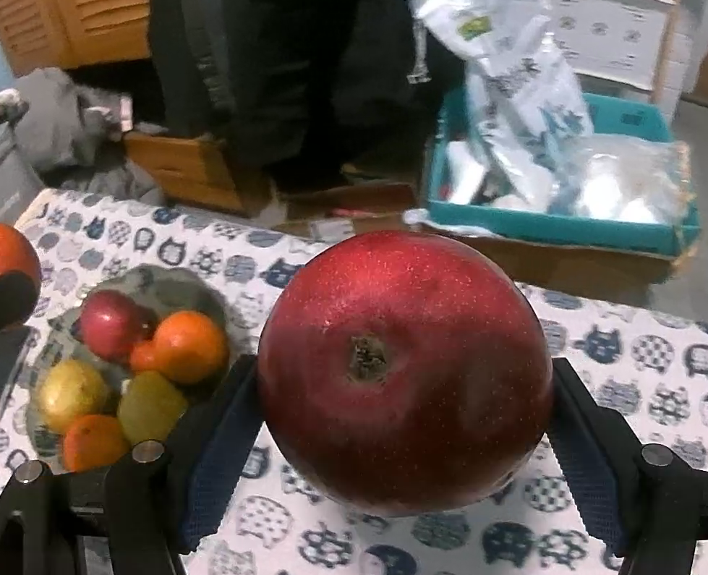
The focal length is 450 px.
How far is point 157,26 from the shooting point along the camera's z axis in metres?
0.57

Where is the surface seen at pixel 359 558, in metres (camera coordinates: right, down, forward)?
(-0.001, 0.196, 0.281)

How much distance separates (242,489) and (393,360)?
0.28m

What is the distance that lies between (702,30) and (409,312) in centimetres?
164.7

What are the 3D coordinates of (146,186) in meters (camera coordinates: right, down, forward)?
(-0.514, -0.234, 0.993)

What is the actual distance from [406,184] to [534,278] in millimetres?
351

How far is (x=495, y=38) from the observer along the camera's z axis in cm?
44.7

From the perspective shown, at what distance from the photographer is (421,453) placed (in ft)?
0.27

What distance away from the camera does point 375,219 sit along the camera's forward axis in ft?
2.52

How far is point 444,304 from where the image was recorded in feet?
0.29

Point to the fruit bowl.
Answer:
(183,288)

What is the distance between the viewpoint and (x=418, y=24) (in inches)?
16.95

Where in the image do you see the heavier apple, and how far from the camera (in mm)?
[405,368], 84 mm

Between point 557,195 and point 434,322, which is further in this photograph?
point 557,195

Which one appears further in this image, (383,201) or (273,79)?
(383,201)

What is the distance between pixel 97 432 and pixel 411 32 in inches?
22.03

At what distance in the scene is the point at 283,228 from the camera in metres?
0.86

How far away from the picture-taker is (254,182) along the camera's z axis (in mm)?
971

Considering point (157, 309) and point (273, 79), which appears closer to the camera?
point (157, 309)
